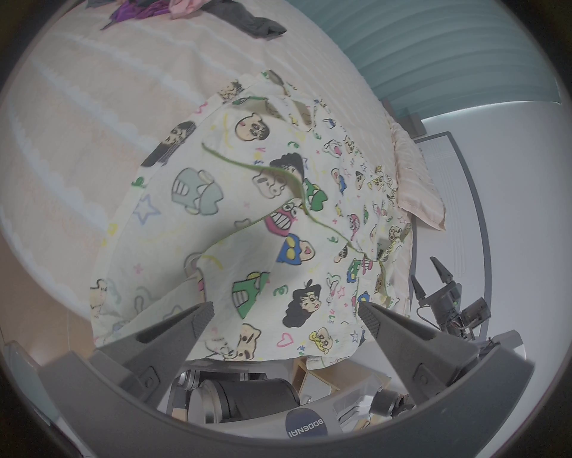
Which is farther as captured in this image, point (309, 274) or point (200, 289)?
point (309, 274)

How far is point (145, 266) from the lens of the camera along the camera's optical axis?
92mm

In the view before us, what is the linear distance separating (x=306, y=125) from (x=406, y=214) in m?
0.751

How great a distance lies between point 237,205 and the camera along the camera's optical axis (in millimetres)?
145

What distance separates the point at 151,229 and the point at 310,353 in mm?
246

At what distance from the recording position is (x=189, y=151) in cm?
12.1

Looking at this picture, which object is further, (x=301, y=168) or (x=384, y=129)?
(x=384, y=129)

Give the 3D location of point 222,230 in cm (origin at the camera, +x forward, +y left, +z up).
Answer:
(13.3, 5.7, -0.2)

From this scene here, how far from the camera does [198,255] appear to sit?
4.66 inches

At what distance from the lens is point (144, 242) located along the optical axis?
0.307 feet

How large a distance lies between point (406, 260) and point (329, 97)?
761 mm

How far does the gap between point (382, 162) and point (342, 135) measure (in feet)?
1.040

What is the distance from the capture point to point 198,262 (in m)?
0.118

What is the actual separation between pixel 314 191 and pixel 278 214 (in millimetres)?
74

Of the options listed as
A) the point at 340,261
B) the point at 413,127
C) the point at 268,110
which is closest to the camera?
the point at 268,110

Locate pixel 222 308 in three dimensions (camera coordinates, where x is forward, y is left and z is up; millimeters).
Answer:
(123, 56, -71)

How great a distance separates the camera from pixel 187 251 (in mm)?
114

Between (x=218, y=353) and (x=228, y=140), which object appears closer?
(x=218, y=353)

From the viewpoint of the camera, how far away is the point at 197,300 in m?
0.113

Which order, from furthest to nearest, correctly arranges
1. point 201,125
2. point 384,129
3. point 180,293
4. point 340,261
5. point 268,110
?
1. point 384,129
2. point 340,261
3. point 268,110
4. point 201,125
5. point 180,293

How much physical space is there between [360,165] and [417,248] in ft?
2.441

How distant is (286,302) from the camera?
16.8cm

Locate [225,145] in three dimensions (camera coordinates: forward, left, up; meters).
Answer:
(0.143, 0.062, 0.087)
